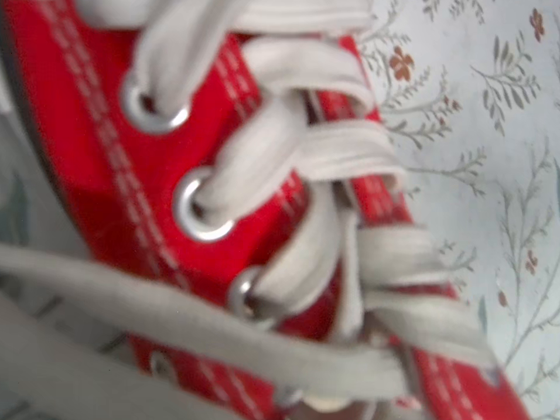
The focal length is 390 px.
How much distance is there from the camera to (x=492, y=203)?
0.691 ft

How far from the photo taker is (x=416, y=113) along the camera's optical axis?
17.5 cm

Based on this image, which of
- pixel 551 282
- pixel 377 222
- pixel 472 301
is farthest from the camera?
pixel 551 282

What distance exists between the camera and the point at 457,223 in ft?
0.630

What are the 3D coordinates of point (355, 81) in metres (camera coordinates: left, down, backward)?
(-0.014, -0.024, -0.081)

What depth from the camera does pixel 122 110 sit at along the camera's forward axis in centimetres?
6.4

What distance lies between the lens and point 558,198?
0.833 ft

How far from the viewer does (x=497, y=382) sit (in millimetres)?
85

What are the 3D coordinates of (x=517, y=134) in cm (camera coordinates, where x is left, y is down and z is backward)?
(-11.9, -3.8, -22.8)

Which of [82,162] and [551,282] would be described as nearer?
[82,162]

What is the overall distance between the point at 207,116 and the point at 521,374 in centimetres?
21.8

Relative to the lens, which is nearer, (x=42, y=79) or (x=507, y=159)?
(x=42, y=79)

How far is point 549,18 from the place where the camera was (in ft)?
0.839

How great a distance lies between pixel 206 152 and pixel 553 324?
24.2cm

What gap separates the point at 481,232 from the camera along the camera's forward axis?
0.668 feet

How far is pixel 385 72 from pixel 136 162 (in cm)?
12.4

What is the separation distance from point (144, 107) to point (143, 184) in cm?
1.3

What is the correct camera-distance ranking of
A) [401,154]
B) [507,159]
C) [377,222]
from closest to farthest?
[377,222] < [401,154] < [507,159]

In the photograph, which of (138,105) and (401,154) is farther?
(401,154)

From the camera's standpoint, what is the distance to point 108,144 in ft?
0.214

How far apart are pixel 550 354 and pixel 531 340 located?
2.2cm

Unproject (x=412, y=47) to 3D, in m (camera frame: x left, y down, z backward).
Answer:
(-0.054, -0.065, -0.174)

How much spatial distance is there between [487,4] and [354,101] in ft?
0.563
